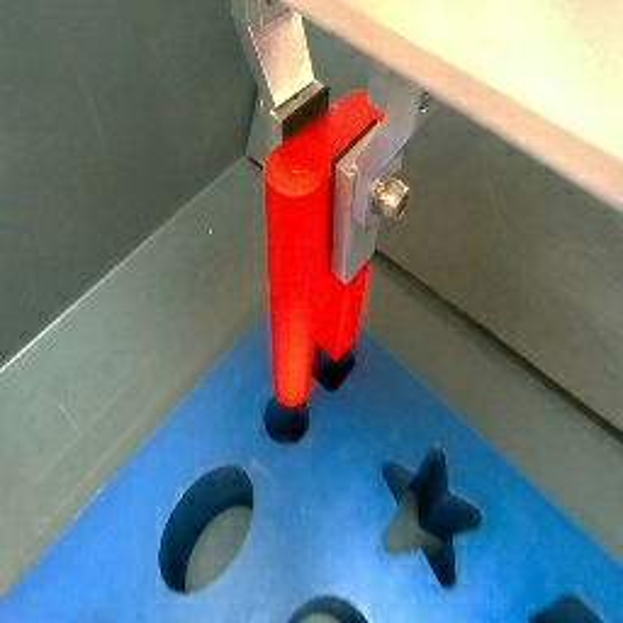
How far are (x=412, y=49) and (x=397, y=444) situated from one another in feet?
0.470

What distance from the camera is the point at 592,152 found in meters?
0.060

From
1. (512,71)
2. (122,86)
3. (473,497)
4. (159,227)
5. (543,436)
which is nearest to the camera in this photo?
(512,71)

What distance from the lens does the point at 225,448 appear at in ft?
0.593

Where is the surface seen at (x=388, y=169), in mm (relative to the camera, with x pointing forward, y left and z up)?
(110, -24, 31)

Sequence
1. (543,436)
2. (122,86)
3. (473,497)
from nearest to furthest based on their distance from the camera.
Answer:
(473,497), (543,436), (122,86)

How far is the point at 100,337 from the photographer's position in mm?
265

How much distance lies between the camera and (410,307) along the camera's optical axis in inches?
11.25

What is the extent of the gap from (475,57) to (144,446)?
0.578 ft

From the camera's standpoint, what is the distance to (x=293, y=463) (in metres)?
0.178

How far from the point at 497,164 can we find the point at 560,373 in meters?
0.113

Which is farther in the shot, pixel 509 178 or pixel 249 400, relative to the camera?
pixel 509 178

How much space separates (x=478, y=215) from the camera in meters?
0.265

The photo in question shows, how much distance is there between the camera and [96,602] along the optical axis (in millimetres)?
150

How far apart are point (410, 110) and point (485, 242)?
0.198 metres

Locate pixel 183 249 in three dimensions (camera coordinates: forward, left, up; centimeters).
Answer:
(30.6, 9.7, 3.7)

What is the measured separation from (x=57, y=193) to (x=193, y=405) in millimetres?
156

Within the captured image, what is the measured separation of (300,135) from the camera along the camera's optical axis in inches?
5.02

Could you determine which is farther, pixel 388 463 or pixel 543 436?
pixel 543 436

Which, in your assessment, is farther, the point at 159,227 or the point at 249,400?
the point at 159,227

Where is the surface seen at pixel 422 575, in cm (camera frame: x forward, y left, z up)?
(15.8, -4.9, -8.3)

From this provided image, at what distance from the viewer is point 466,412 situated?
24.7 cm

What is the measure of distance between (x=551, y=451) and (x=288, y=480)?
0.572 feet
